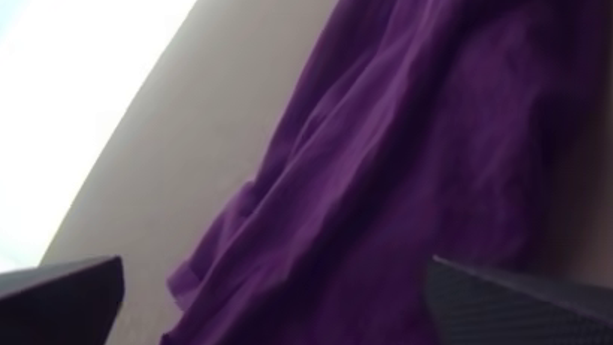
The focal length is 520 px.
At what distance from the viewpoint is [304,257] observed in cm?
21.1

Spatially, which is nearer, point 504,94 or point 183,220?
point 504,94

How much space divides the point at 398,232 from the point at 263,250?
61 mm

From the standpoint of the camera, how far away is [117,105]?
24.28 inches

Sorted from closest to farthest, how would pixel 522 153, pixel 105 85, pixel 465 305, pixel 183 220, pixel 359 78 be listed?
pixel 465 305 → pixel 522 153 → pixel 359 78 → pixel 183 220 → pixel 105 85

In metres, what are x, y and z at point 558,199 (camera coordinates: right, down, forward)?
(0.106, 0.012, 0.198)

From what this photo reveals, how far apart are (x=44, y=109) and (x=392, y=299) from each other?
1.711 ft

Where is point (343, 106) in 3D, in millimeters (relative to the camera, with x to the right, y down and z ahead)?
(19, -33, 258)

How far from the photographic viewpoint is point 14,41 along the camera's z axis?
518 mm

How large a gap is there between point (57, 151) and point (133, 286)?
1.022 ft

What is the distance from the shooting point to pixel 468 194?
0.192 metres

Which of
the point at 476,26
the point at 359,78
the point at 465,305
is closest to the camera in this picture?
the point at 465,305

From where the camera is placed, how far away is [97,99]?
1.970ft

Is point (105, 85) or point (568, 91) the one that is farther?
point (105, 85)

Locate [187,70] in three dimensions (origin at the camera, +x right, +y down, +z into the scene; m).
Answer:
(-0.106, -0.090, 0.445)

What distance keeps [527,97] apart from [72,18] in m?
0.545

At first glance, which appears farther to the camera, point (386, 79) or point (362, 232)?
point (386, 79)

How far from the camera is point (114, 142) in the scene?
478 millimetres

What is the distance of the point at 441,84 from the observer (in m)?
0.214

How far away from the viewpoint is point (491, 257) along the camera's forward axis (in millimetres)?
182

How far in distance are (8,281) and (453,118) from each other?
0.176m

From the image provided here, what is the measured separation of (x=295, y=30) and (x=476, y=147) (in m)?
0.213

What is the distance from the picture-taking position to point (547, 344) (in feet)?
0.218
